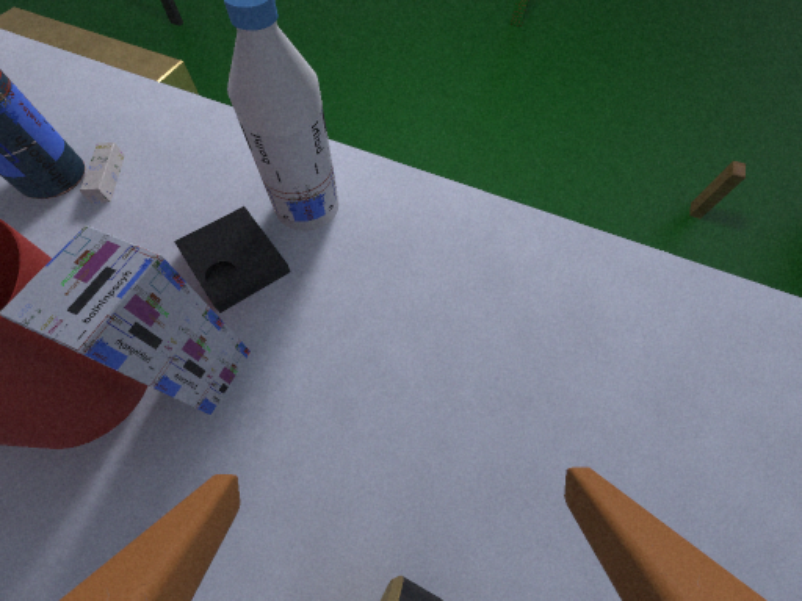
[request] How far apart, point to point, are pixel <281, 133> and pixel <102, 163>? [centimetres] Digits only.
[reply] 24.9
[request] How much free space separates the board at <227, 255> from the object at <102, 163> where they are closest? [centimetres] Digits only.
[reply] 10.6
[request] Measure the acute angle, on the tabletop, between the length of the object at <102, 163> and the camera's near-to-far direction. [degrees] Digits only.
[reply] 8
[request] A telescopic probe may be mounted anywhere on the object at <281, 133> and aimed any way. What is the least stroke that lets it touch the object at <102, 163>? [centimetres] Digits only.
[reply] 17.0
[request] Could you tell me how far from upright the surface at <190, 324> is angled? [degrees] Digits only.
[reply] 0
